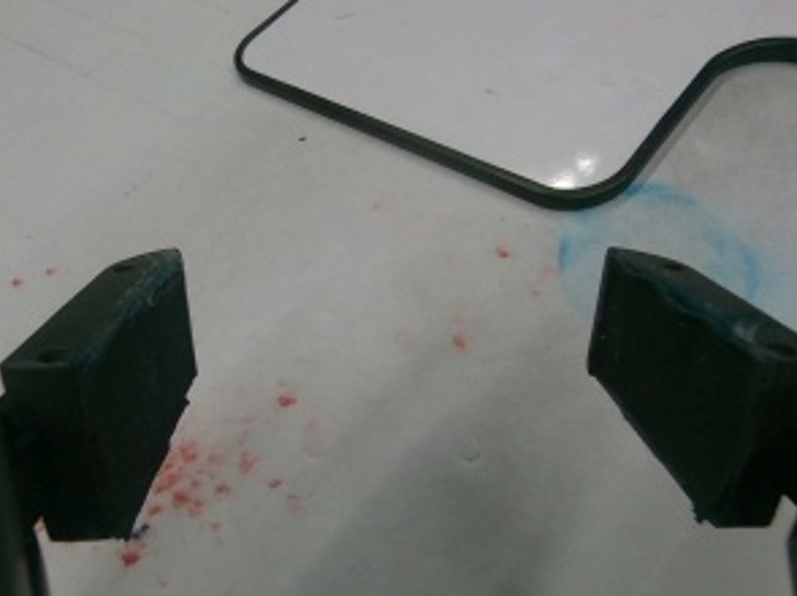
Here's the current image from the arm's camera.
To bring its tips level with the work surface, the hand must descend 4.0 cm.
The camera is 12.8 cm above the work surface.
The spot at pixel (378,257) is 0.0 cm above the work surface.
